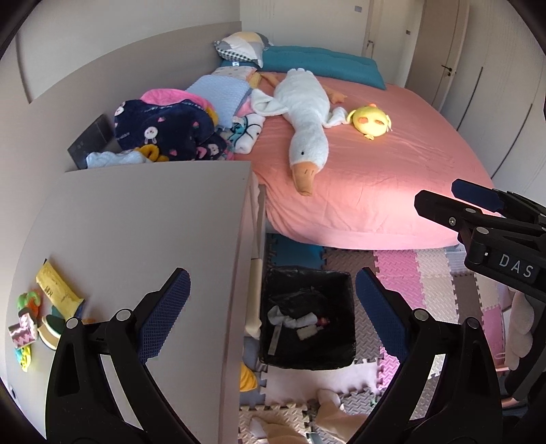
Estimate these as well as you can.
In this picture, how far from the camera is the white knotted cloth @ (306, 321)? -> I'd estimate 807 mm.
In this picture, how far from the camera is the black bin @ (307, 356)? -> I'd estimate 696 mm.
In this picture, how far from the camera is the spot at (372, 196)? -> I'd estimate 744 mm.
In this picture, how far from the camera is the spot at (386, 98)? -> I'd estimate 1261 mm.
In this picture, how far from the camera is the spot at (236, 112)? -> I'd estimate 771 mm.
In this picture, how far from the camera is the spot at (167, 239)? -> I'd estimate 232 mm.
